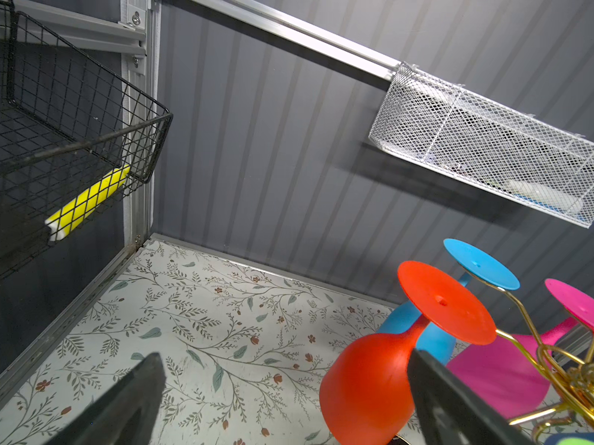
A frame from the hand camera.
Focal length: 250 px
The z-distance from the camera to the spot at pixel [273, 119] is 19.4 inches.
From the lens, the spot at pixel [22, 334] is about 13.8 inches away.
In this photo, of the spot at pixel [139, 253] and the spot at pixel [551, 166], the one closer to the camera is the spot at pixel [551, 166].
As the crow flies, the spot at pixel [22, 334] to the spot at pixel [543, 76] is 36.4 inches.
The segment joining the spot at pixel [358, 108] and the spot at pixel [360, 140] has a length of 2.2 inches.
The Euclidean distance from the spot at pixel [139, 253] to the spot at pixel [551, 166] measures 30.5 inches.
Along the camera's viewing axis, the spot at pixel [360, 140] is 20.0 inches out.
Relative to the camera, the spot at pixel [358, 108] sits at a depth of 18.9 inches.
